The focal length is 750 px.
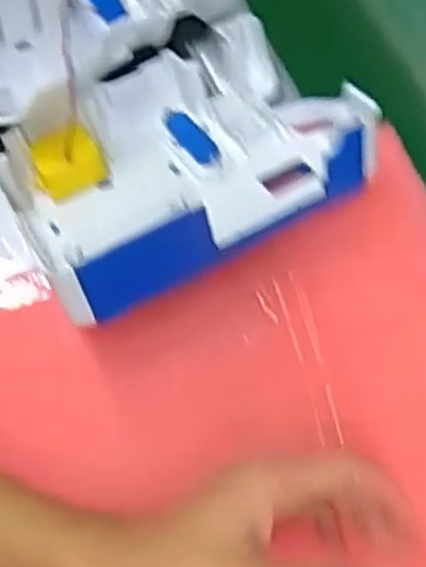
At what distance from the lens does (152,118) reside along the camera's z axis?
0.452m

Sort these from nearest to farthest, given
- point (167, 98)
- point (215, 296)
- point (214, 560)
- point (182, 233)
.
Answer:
point (214, 560) < point (182, 233) < point (215, 296) < point (167, 98)

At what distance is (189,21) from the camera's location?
0.477m

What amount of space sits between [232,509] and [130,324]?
0.136 meters

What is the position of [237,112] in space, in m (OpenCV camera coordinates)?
(0.014, -0.100, 0.444)

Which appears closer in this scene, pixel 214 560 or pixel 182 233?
pixel 214 560

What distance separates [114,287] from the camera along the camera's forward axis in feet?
1.174

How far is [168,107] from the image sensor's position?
1.492 feet

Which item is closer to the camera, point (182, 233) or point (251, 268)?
point (182, 233)

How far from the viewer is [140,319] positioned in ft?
1.332

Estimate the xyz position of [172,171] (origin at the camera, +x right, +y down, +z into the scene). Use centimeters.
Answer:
(-2.3, -6.3, 42.3)

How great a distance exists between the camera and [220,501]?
0.308 metres

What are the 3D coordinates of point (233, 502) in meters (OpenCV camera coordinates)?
(0.009, 0.091, 0.306)

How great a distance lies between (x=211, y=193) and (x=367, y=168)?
0.085 m

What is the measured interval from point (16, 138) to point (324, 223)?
0.181 meters

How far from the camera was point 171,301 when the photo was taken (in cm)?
40.7

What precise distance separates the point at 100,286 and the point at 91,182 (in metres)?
0.092

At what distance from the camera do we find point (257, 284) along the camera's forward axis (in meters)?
0.411

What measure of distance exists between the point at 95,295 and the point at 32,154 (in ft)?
0.372

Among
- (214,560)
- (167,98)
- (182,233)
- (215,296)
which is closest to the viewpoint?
(214,560)

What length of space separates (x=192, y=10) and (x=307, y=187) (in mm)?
144

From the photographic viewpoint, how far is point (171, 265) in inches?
14.35

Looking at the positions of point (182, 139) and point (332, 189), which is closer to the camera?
point (332, 189)
